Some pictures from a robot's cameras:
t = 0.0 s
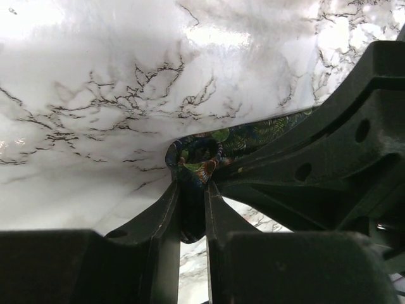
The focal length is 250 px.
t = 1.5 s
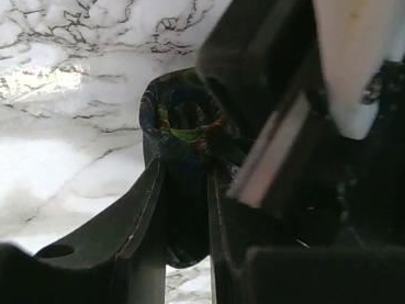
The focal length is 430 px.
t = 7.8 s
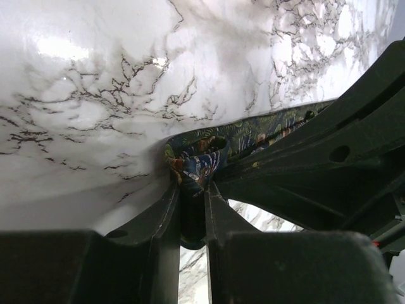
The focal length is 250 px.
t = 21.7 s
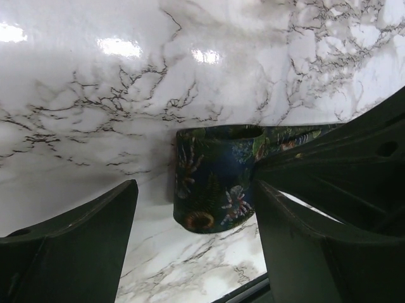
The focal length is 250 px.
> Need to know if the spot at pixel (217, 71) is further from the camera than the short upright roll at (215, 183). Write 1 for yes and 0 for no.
1
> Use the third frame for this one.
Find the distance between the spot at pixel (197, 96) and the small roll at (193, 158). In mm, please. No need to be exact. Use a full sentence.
Taking depth into account, the spot at pixel (197, 96) and the small roll at (193, 158) are 63 millimetres apart.
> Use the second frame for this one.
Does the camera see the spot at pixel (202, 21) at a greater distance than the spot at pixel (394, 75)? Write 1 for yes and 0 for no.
1
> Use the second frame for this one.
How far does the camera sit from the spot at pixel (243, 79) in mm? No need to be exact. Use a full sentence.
The spot at pixel (243, 79) lies at roughly 73 millimetres from the camera.
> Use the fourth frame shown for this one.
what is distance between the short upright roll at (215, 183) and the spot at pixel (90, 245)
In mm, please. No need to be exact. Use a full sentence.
As the crow flies, the short upright roll at (215, 183) to the spot at pixel (90, 245) is 79 millimetres.
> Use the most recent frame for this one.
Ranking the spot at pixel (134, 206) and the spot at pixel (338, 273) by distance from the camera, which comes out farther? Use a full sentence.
In terms of distance to the camera, between the spot at pixel (134, 206) and the spot at pixel (338, 273) the larger belongs to the spot at pixel (134, 206).
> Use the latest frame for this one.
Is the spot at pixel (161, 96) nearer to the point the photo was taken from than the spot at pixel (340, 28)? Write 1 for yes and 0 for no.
1
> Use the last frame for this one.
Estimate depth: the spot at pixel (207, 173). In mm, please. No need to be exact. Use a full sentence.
Measured from the camera, the spot at pixel (207, 173) is 148 millimetres away.
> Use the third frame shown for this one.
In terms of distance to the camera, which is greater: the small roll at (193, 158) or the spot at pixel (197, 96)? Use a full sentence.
Given the small roll at (193, 158) and the spot at pixel (197, 96), the farther one from the lens is the spot at pixel (197, 96).
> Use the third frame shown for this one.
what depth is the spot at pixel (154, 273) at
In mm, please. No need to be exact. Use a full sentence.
Looking through the camera, the spot at pixel (154, 273) is about 62 millimetres away.
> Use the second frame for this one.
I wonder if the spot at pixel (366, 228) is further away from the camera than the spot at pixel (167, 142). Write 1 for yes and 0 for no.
0
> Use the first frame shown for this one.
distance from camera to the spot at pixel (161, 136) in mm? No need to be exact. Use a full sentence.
The camera depth at the spot at pixel (161, 136) is 164 millimetres.
